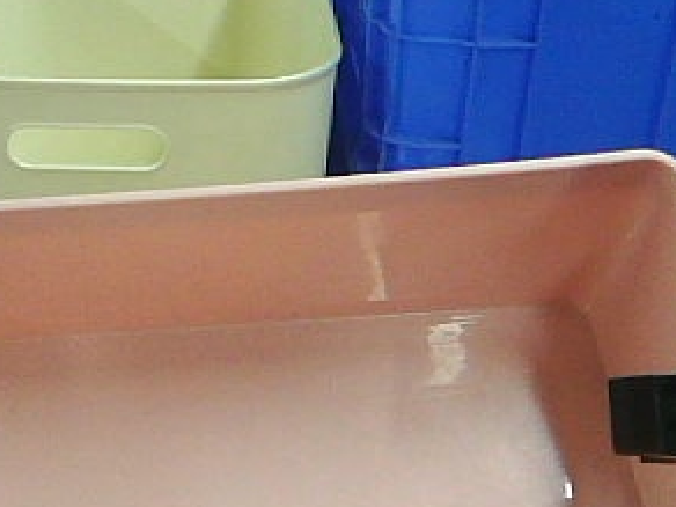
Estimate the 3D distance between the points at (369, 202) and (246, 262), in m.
0.057
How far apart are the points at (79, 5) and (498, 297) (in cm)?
50.9
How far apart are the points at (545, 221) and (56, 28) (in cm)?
54.8
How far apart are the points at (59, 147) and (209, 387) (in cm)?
50.2
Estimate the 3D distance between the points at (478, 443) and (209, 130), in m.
0.193
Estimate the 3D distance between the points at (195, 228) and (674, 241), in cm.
17.0
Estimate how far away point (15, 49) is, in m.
0.896
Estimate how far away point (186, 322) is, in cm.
47.4
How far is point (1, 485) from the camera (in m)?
0.445
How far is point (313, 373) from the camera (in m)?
0.464
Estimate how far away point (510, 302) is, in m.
0.473
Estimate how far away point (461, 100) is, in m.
0.561
